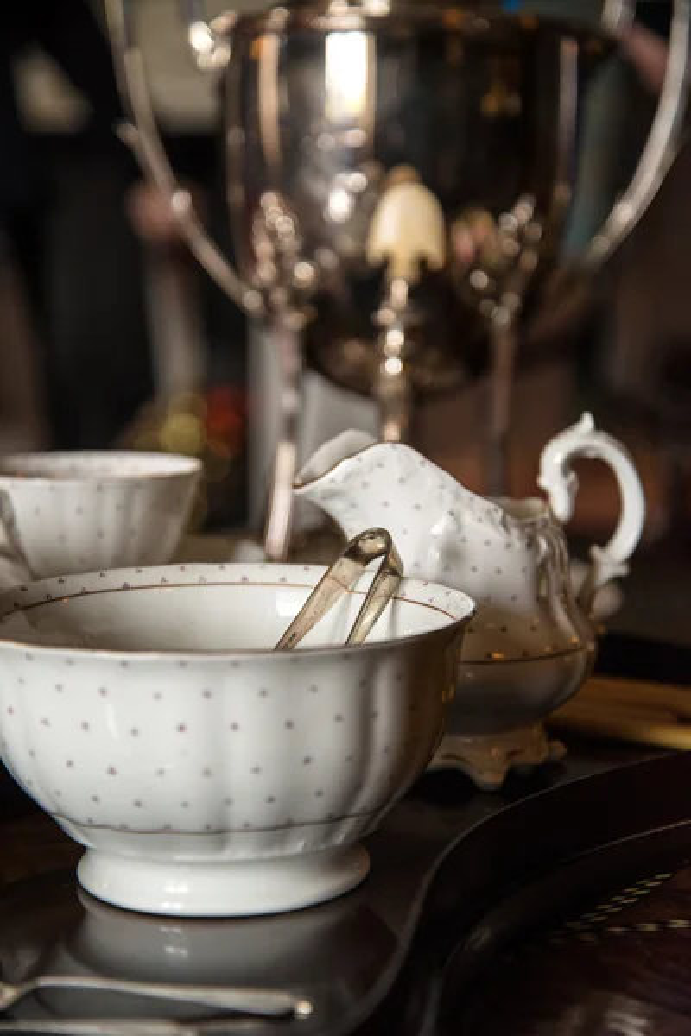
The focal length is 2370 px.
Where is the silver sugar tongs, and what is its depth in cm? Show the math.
Position in the image: (346, 584)
Edges: (275, 650), (394, 546)
Apparent size = √((394 − 275)² + (650 − 546)²) = 158 px
Actual size ≈ 4.2 cm
Depth = focal length × actual size / apparent size = 2370 × 4.2 / 158 = 63.0 cm
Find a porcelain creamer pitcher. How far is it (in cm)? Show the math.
Position in the image: (496, 574)
Edges: (396, 442), (562, 750)
Apparent size = √((562 − 396)² + (750 − 442)²) = 350 px
Actual size ≈ 10.3 cm
Depth = focal length × actual size / apparent size = 2370 × 10.3 / 350 = 69.7 cm
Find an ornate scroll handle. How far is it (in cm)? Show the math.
Position in the image: (569, 489)
Edges: (577, 423), (614, 579)
Apparent size = √((614 − 577)² + (579 − 423)²) = 160 px
Actual size ≈ 5.0 cm
Depth = focal length × actual size / apparent size = 2370 × 5.0 / 160 = 74.1 cm
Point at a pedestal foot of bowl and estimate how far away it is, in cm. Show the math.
Position in the image: (223, 883)
Edges: (85, 886), (365, 876)
Apparent size = √((365 − 85)² + (886 − 876)²) = 280 px
Actual size ≈ 7.1 cm
Depth = focal length × actual size / apparent size = 2370 × 7.1 / 280 = 60.1 cm
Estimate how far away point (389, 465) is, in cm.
69.4
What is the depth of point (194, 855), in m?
0.590
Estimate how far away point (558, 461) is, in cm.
73.1
